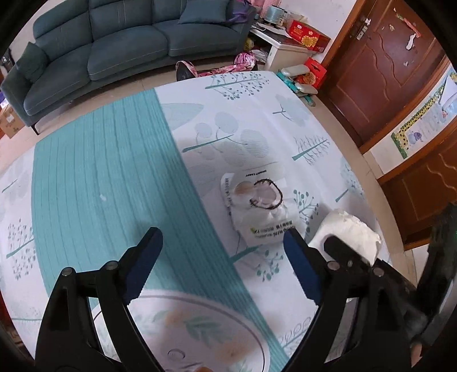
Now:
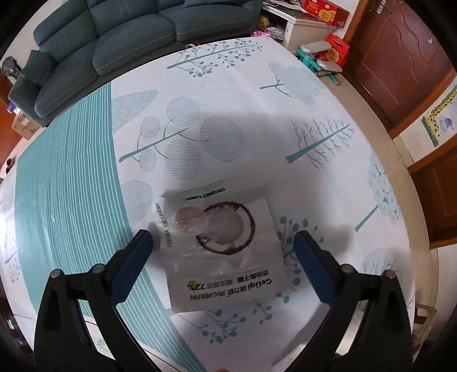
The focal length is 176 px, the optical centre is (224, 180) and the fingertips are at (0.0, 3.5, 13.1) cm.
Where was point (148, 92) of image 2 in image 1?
[195, 104]
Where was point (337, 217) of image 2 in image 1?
[324, 192]
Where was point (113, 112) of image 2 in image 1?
[166, 114]
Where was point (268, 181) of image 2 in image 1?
[285, 169]
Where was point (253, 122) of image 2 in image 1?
[271, 135]
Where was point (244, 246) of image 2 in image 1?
[278, 205]
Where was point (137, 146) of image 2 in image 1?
[197, 142]
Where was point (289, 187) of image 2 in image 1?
[296, 173]
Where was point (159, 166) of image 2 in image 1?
[217, 157]
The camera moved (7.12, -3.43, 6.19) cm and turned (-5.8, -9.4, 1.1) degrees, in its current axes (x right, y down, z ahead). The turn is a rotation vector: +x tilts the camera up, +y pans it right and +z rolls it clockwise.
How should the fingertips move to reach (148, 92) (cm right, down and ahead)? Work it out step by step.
Match in image 1: (195, 104)
Lens distortion: too large to triangulate
Depth by eye ≈ 15.1 cm
Right of the camera ≈ -7.7 cm
Down from the camera ≈ -9.0 cm
Offset = (right, down, depth) - fingertips = (-7.7, -9.0, 15.1) - (0.0, 3.5, 13.1) = (-7.7, -12.5, 2.0) cm
Between the fingers? no
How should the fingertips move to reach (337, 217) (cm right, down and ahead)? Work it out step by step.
Match in image 1: (324, 192)
Lens distortion: too large to triangulate
Depth by eye ≈ 11.4 cm
Right of the camera ≈ 8.8 cm
Down from the camera ≈ 2.9 cm
Offset = (right, down, depth) - fingertips = (8.8, 2.9, 11.4) - (0.0, 3.5, 13.1) = (8.8, -0.6, -1.7) cm
Between the fingers? no
